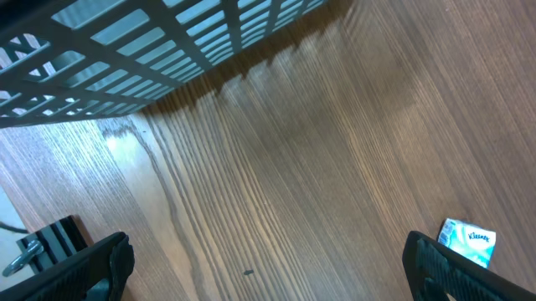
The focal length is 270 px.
* **tool tip to the light grey slatted basket at (x=99, y=54):** 12.6 centimeters
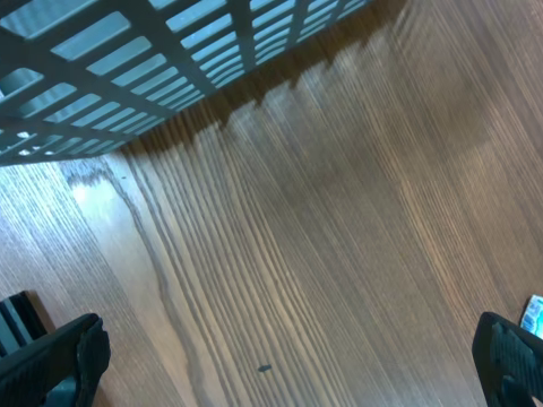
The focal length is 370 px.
* **tool tip to the light grey slatted basket at (x=62, y=74):** 12.6 centimeters
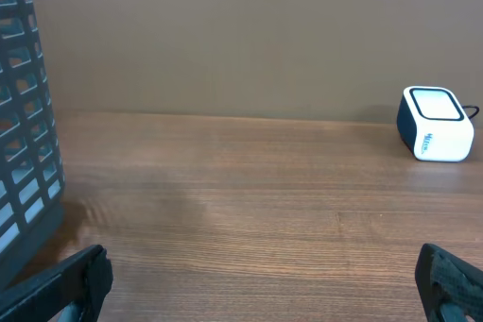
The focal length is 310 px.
* **tool tip to the grey basket at (x=12, y=175):** 28.1 centimeters
